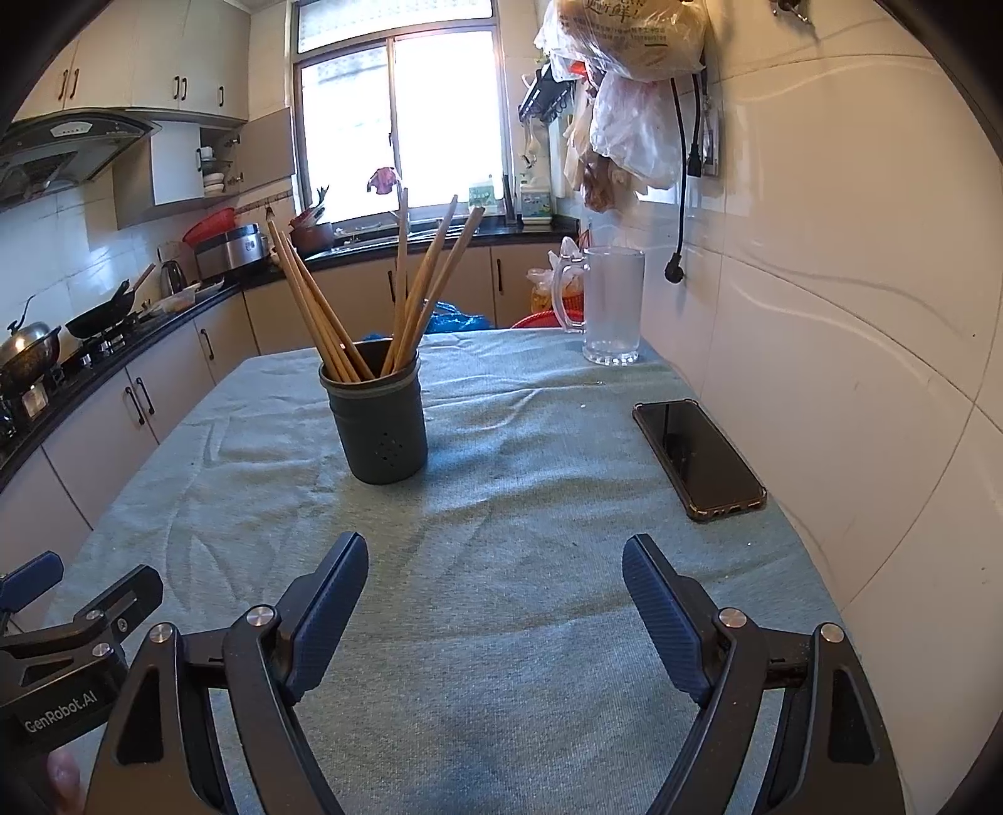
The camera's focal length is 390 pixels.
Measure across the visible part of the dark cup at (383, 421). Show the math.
True span ≈ 7.2 cm
Edges: (336, 427), (423, 417)
Apparent span = √((423 - 336)² + (427 - 417)²) = 88 px
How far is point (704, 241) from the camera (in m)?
0.519
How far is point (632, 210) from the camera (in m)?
0.783
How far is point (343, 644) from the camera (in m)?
0.197
